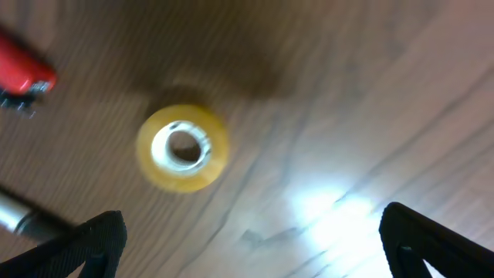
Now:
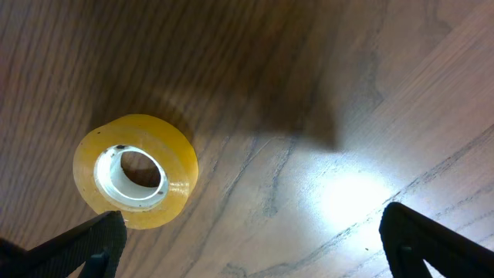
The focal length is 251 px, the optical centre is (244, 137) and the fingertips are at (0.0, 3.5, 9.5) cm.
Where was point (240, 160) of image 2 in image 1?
[260, 141]
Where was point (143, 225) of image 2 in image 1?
[185, 188]
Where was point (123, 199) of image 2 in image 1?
[171, 169]
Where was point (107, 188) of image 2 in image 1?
[159, 161]
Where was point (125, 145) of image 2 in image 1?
[176, 125]
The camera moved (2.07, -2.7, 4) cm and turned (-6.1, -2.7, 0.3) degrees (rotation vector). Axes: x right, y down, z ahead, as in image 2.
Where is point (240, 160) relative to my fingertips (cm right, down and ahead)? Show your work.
Same point in image 1: (260, 141)
Lens distortion: small
Corrected for the turn = (260, 141) rotated by (6.1, 2.7, -0.3) degrees = (272, 114)
Disparity in y = 114 − 160 = -46 px
Pixels from centre = 114 − 137 = -23 px
Depth = (focal length × move down − pixels from centre × move ahead) ÷ disparity = (251 × (-2.7) − (-23) × 4) ÷ (-46) = (-677.7 − (-92)) ÷ (-46) = -585.7 ÷ (-46) = 12.7 cm
Right of the camera = (x − centre x) × depth ÷ focal length = (240 − 244) × 12.7 ÷ 251 = -0.2 cm
Down from the camera = (y − centre y) × depth ÷ focal length = (160 − 137) × 12.7 ÷ 251 = 1.2 cm
From the fingertips = (right, down, depth) − fingertips = (-0.2, 1.2, 12.7) − (0.0, 3.5, 9.5) = (-0.2, -2.3, 3.2) cm
Between the fingers? no
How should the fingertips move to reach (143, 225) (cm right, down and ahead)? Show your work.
Same point in image 1: (185, 188)
Lens distortion: small
Corrected for the turn = (185, 188) rotated by (6.1, 2.7, -0.3) degrees = (198, 161)
Disparity in y = 161 − 225 = -64 px
Pixels from centre = 161 − 137 = 24 px
Depth = (focal length × move down − pixels from centre × move ahead) ÷ disparity = (251 × (-2.7) − 24 × 4) ÷ (-64) = (-677.7 − 96) ÷ (-64) = -773.7 ÷ (-64) = 12.1 cm
Right of the camera = (x − centre x) × depth ÷ focal length = (143 − 244) × 12.1 ÷ 251 = -4.9 cm
Down from the camera = (y − centre y) × depth ÷ focal length = (225 − 137) × 12.1 ÷ 251 = 4.2 cm
From the fingertips = (right, down, depth) − fingertips = (-4.9, 4.2, 12.1) − (0.0, 3.5, 9.5) = (-4.9, 0.7, 2.6) cm
Between the fingers? no
